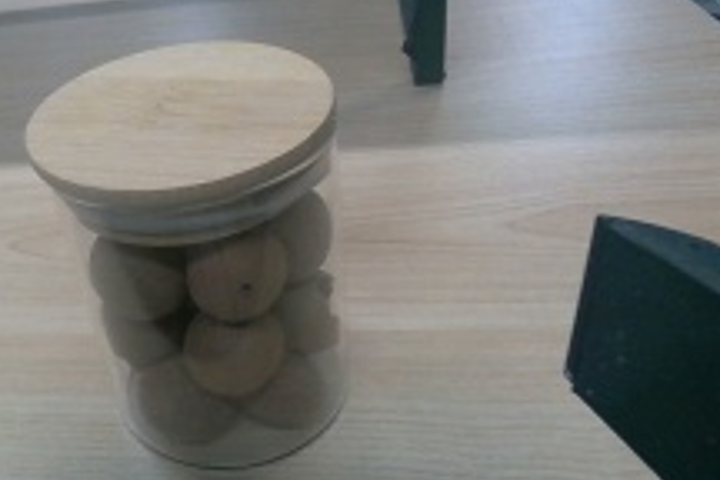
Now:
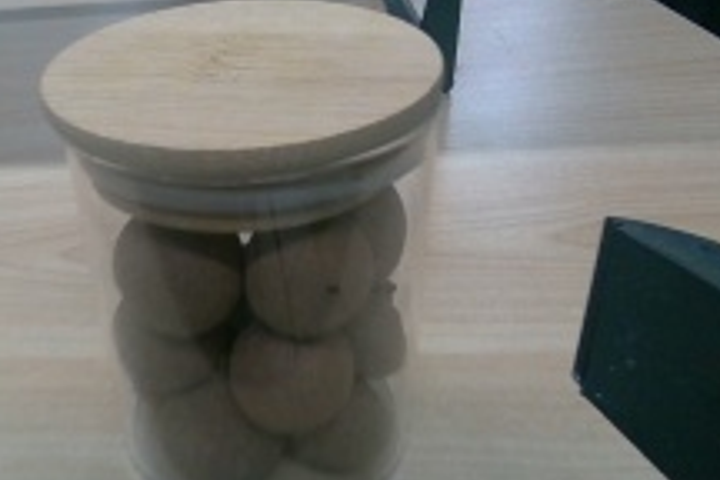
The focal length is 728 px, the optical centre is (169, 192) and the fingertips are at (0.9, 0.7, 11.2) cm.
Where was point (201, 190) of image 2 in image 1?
[138, 217]
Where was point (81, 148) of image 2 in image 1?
[53, 186]
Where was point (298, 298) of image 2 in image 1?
[222, 293]
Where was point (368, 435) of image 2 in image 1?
[302, 398]
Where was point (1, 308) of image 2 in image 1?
[28, 291]
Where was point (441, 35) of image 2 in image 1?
[427, 35]
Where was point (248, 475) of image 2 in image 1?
[202, 428]
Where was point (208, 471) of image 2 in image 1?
[171, 425]
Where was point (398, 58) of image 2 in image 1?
[298, 104]
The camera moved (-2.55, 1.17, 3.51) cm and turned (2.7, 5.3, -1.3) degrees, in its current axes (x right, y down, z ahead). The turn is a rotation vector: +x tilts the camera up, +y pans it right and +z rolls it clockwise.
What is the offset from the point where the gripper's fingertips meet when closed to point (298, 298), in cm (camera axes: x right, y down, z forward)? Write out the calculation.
Match in image 1: (222, 293)
Lens distortion: small
Corrected for the turn = (222, 293) rotated by (-2.7, -5.3, 1.3) degrees = (152, 328)
Parallax in x = 152 − 298 = -146 px
Pixels from centre = 152 − 169 = -17 px
Depth = (focal length × move right − pixels from centre × move ahead) ÷ parallax = (728 × (-2.55) − (-17) × 3.51) ÷ (-146) = (-1856.4 − (-59.67)) ÷ (-146) = -1796.73 ÷ (-146) = 12.3 cm
Right of the camera = (x − centre x) × depth ÷ focal length = (298 − 169) × 12.3 ÷ 728 = 2.2 cm
Down from the camera = (y − centre y) × depth ÷ focal length = (298 − 192) × 12.3 ÷ 728 = 1.8 cm
Offset = (right, down, depth) − fingertips = (2.2, 1.8, 12.3) − (0.9, 0.7, 11.2) = (1.3, 1.1, 1.1) cm
Between the fingers? maybe
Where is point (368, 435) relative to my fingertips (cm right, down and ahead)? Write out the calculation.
Match in image 1: (302, 398)
Lens distortion: small
Corrected for the turn = (302, 398) rotated by (-2.7, -5.3, 1.3) degrees = (230, 435)
Parallax in x = 230 − 368 = -138 px
Pixels from centre = 230 − 169 = 61 px
Depth = (focal length × move right − pixels from centre × move ahead) ÷ parallax = (728 × (-2.55) − 61 × 3.51) ÷ (-138) = (-1856.4 − 214.11) ÷ (-138) = -2070.51 ÷ (-138) = 15.0 cm
Right of the camera = (x − centre x) × depth ÷ focal length = (368 − 169) × 15.0 ÷ 728 = 4.1 cm
Down from the camera = (y − centre y) × depth ÷ focal length = (435 − 192) × 15.0 ÷ 728 = 5.0 cm
Offset = (right, down, depth) − fingertips = (4.1, 5.0, 15.0) − (0.9, 0.7, 11.2) = (3.2, 4.3, 3.8) cm
Between the fingers? no
